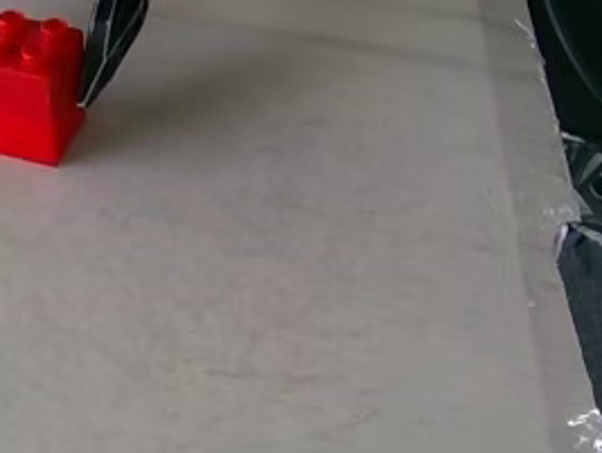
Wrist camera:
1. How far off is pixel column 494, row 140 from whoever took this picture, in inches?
13.1 inches
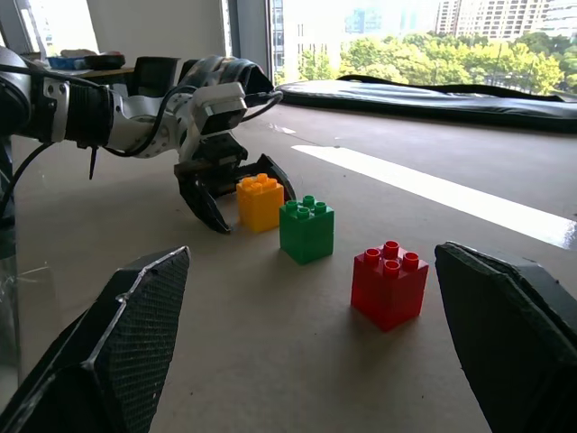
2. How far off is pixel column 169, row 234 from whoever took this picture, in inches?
12.3 inches
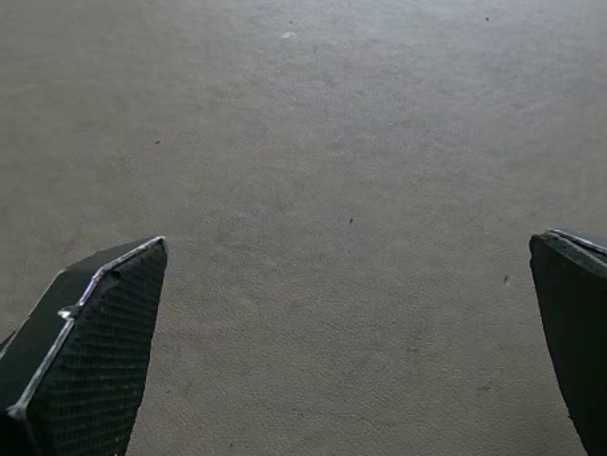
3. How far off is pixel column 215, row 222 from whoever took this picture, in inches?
5.4 inches
